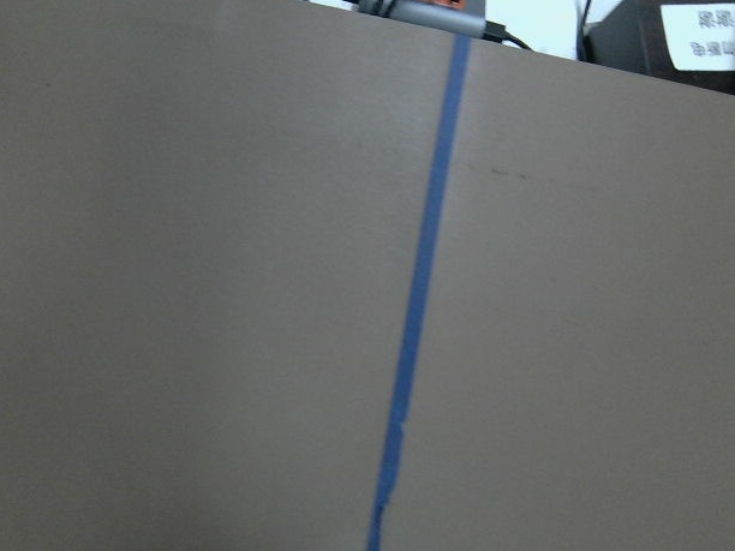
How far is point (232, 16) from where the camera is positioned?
308 millimetres

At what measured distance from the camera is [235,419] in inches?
11.19

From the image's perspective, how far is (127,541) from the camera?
27.0 centimetres

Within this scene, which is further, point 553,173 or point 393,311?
point 553,173

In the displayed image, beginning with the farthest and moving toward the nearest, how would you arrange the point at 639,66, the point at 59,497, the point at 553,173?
the point at 639,66 → the point at 553,173 → the point at 59,497

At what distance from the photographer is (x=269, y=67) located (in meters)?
0.308

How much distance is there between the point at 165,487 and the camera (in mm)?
276

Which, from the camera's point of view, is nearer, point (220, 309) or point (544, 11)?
point (220, 309)

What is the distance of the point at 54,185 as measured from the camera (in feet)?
0.935

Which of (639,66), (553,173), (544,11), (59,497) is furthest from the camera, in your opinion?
(544,11)

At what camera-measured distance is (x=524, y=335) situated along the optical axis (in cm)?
31.1

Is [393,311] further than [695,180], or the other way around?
[695,180]

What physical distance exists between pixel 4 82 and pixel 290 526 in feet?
0.896

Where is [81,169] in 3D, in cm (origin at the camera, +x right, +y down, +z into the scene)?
(-14.9, -5.5, 28.8)

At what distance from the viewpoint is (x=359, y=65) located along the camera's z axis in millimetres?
315

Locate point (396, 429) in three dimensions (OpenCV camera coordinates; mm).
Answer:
(16, 82, 295)

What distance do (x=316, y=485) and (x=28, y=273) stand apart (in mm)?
181

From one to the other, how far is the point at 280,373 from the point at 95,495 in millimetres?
106

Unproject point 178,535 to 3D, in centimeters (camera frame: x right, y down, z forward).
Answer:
(-9.4, 12.9, 27.4)

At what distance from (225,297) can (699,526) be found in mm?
293

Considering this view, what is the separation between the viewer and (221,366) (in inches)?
11.26

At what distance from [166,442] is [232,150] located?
0.510 ft

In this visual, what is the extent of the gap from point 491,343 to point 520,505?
0.088m
